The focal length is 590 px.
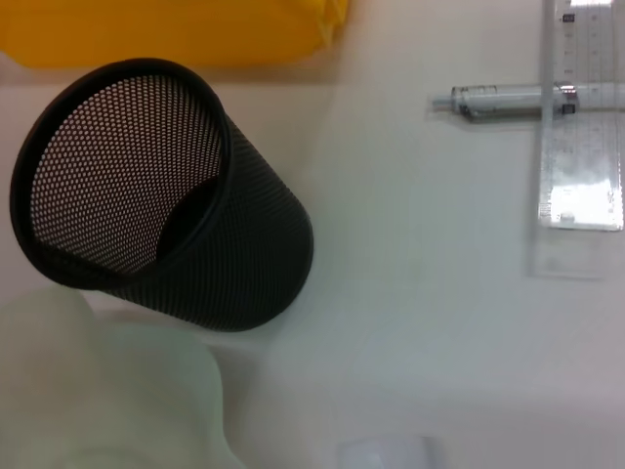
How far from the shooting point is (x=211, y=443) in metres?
0.21

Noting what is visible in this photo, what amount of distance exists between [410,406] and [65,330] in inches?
5.83

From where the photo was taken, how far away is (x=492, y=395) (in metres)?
0.24

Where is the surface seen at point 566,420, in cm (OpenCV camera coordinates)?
(9.9, 7.0, 22.9)

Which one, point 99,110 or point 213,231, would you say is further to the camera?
point 99,110

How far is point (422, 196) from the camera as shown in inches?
10.82

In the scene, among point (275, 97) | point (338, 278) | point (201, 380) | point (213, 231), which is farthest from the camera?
point (275, 97)

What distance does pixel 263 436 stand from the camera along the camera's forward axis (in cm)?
26.2

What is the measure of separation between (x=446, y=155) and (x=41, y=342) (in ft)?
0.65

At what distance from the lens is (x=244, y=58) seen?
0.31m

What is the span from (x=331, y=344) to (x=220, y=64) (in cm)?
16.4

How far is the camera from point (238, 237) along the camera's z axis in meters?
0.21

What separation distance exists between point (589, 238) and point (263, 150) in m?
0.16

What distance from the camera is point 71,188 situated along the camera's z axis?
0.757 ft

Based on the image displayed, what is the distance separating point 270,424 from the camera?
10.35 inches

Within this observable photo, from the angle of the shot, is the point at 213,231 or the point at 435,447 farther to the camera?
the point at 435,447

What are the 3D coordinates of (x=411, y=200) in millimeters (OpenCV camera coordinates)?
(49, -17, 276)

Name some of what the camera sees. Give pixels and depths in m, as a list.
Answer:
- pen holder (146,195): 0.271 m
- ruler (581,147): 0.259 m
